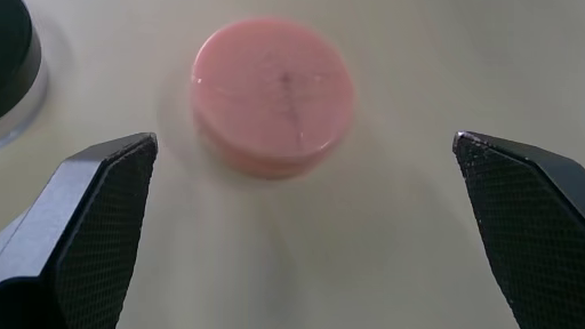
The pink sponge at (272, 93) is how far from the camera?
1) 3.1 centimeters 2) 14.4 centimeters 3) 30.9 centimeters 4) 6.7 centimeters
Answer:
2
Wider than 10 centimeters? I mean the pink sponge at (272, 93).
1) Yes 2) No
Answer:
2
